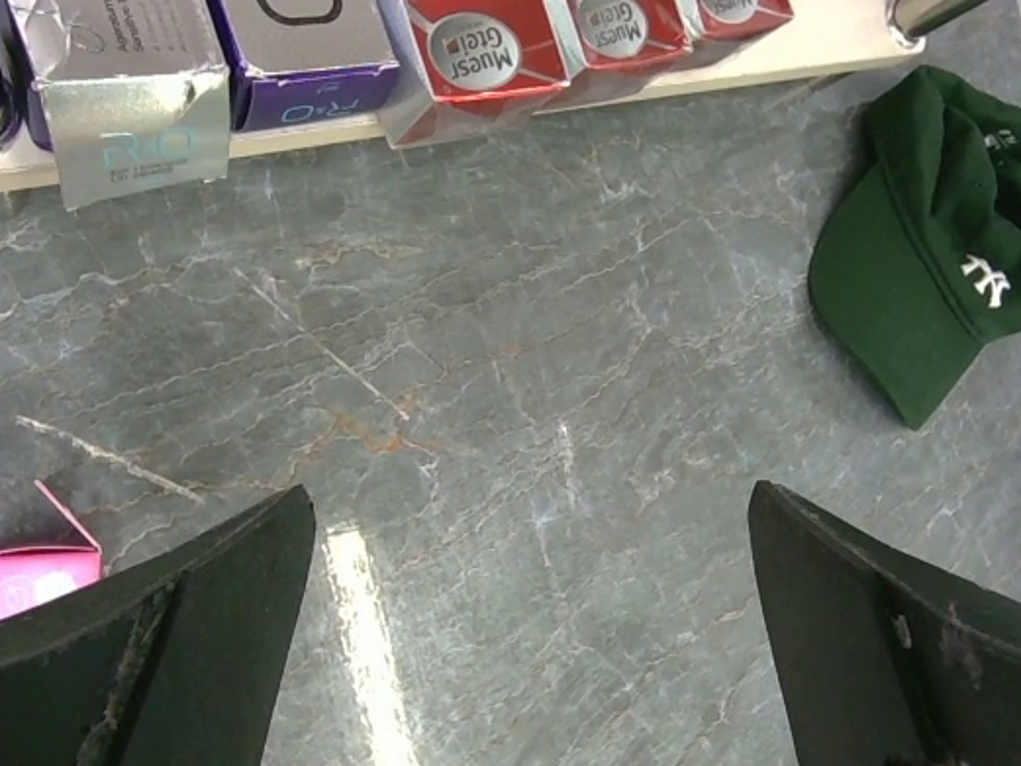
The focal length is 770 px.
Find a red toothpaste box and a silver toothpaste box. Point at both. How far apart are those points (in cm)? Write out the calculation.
Red toothpaste box: at (485, 44), depth ≈ 25.2 cm
Silver toothpaste box: at (102, 16), depth ≈ 19.2 cm
Gap in the image plane ≈ 9.5 cm
Depth gap = 25.2 - 19.2 = 6.0 cm
Straight-line distance = sqrt(gap in the image plane^2 + depth gap^2) = sqrt(9.5^2 + 6.0^2) = 11.2 cm
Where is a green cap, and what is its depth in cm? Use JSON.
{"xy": [933, 255], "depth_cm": 46.1}
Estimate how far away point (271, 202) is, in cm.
31.4
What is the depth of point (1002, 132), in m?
0.536
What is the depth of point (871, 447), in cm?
48.9
